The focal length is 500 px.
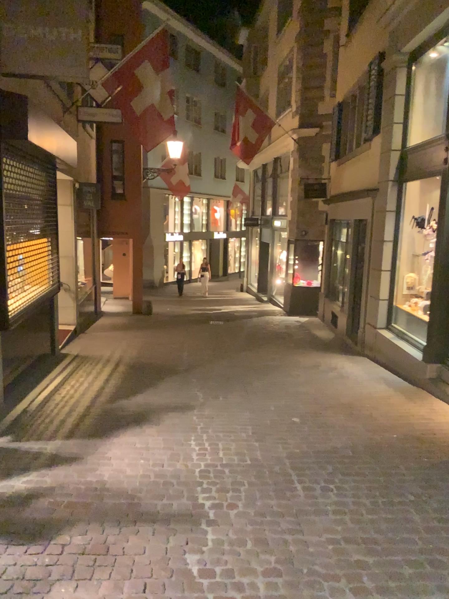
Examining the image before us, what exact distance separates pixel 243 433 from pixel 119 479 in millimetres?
1372

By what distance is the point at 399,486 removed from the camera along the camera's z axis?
11.5 feet

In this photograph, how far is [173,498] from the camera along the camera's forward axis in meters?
3.24

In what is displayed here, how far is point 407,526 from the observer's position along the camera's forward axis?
2.99 m

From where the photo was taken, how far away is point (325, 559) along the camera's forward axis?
264 cm

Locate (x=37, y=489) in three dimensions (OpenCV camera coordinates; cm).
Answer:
(-123, 130, 329)

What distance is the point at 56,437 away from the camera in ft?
13.9

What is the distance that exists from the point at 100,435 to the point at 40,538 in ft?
5.20

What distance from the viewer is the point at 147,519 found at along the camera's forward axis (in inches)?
117

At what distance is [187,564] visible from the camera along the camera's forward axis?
2564 millimetres

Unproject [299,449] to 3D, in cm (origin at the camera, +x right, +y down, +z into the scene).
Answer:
(63, 131, 416)

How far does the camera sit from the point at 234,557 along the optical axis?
8.66 ft

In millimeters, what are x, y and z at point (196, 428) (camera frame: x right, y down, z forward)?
(-250, 1243, 4574)

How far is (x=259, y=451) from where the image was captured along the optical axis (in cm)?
409
